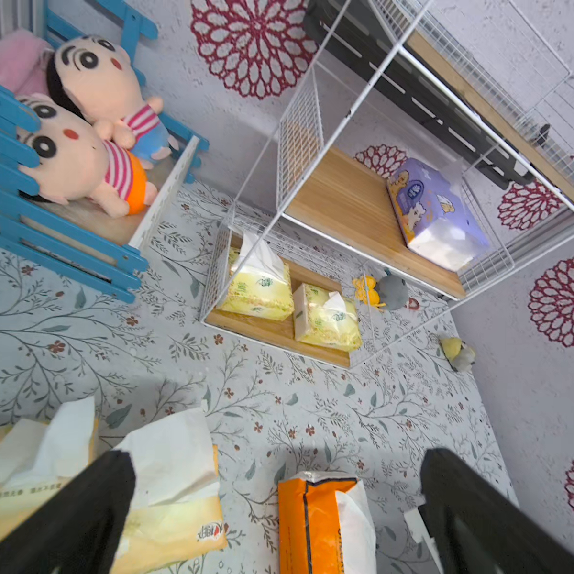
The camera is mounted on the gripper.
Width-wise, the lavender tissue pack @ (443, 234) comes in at 9 cm.
